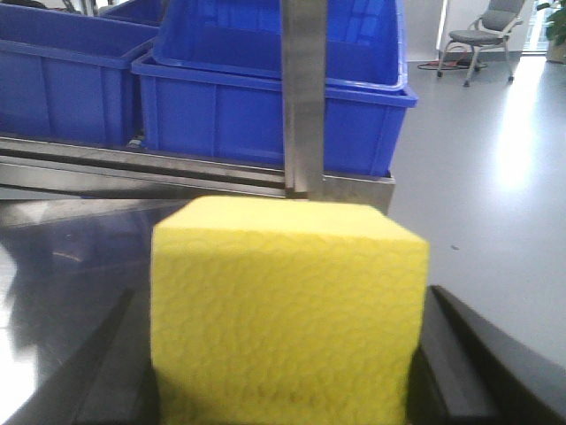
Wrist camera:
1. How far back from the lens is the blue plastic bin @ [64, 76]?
about 722 mm
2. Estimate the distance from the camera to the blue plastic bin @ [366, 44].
about 946 mm
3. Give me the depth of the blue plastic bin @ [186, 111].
about 721 mm
